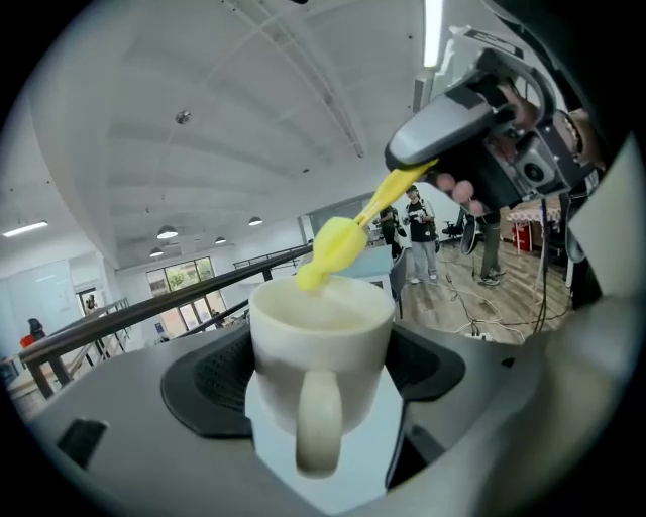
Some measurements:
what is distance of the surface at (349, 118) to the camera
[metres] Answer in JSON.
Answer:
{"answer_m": 2.51}
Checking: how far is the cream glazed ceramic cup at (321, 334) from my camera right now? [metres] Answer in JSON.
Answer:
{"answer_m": 0.07}
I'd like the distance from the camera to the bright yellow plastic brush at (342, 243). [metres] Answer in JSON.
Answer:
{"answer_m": 0.09}
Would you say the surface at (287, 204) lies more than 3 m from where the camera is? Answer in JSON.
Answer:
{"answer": true}
